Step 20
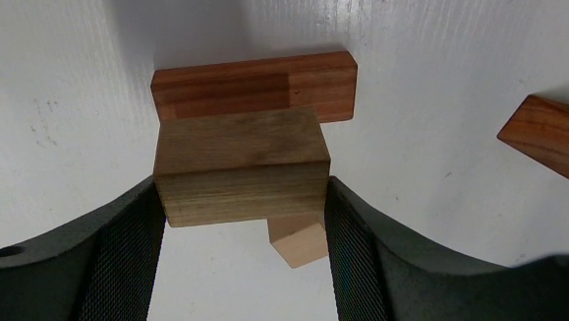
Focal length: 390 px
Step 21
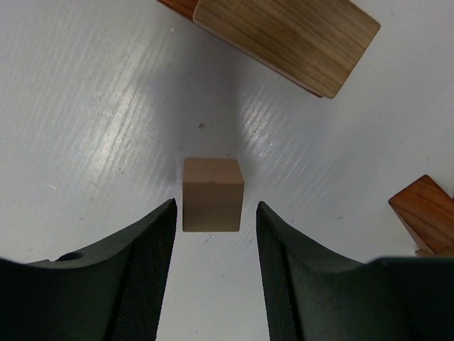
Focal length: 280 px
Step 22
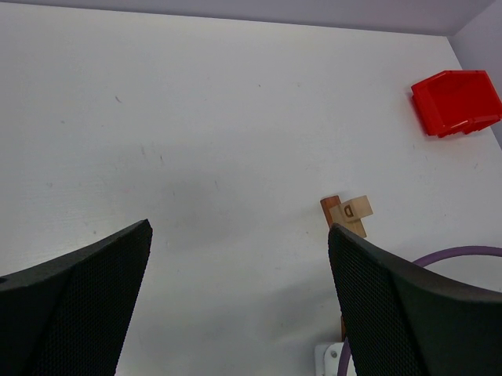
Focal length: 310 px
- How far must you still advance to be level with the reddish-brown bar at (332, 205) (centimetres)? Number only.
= 22.1
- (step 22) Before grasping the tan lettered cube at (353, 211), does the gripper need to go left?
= No
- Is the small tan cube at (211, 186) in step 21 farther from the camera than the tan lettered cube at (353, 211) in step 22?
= No
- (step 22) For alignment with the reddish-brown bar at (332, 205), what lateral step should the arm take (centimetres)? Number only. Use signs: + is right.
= 13.8
